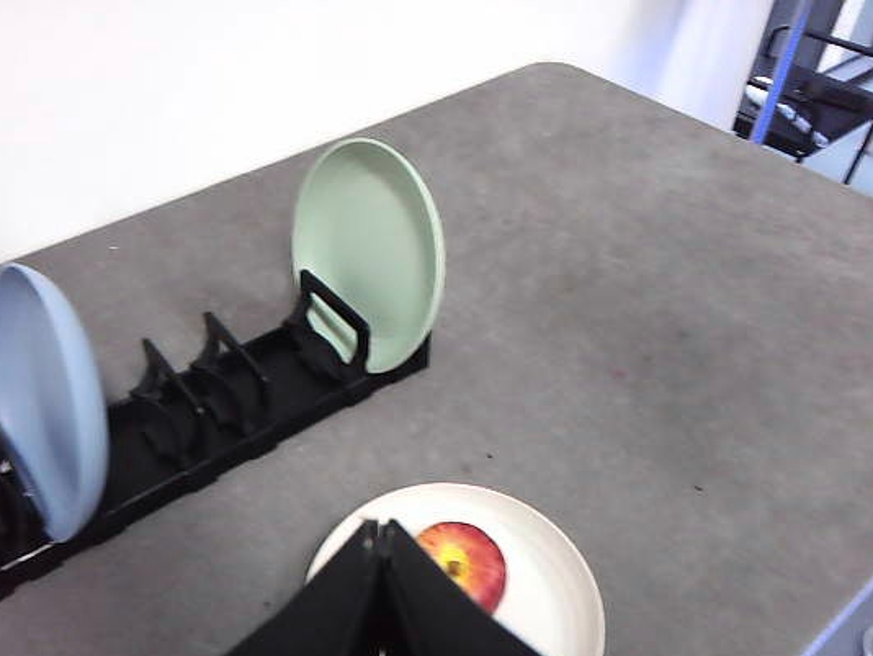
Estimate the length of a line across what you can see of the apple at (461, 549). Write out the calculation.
True size ≈ 6.9 cm
Edges: (436, 524), (503, 591)
Size in pixels = √((503 − 436)² + (591 − 524)²) = 95 px
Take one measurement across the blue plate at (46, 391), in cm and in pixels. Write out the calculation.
True size ≈ 18.7 cm
Edges: (18, 266), (76, 534)
Size in pixels = √((76 − 18)² + (534 − 266)²) = 274 px
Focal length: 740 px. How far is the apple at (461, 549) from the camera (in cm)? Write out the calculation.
Distance = focal length × true size ÷ size in pixels = 740 × 6.9 ÷ 95 = 53.7 cm
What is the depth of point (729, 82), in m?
1.53
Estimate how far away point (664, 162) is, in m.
0.93
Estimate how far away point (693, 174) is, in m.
0.91
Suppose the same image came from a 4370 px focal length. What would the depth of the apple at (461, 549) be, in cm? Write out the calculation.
Distance = focal length × true size ÷ size in pixels = 4370 × 6.9 ÷ 95 = 317.4 cm
